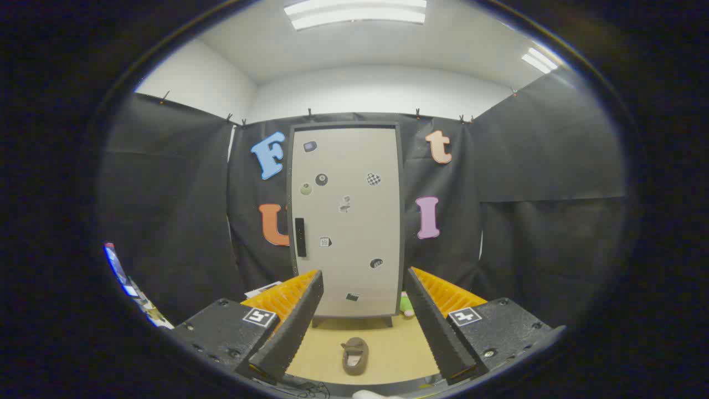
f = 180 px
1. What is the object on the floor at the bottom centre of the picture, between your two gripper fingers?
It is a brown shoe or slipper.
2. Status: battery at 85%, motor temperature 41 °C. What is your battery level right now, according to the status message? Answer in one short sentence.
My battery is at 85%.
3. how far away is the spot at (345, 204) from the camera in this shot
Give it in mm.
561 mm
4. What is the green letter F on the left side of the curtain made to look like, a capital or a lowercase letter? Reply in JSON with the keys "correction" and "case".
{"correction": "The letter F is blue, not green.", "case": "capital"}
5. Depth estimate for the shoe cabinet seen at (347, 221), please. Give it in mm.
561 mm
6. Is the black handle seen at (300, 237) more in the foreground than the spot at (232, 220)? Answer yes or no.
yes
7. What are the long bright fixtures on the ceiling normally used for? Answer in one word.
Lighting
